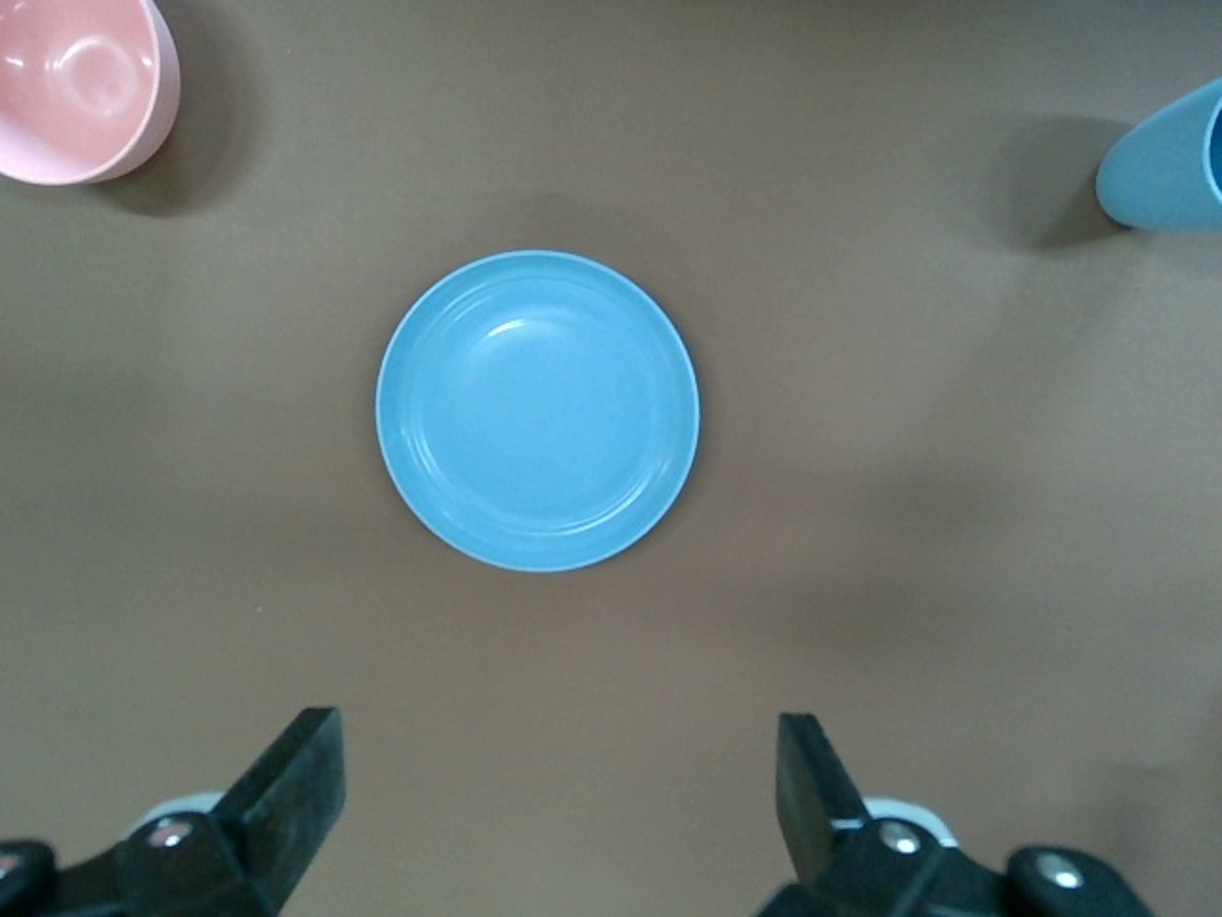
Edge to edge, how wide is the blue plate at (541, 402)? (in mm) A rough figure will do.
199 mm
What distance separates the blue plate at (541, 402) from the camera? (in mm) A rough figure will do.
472 mm
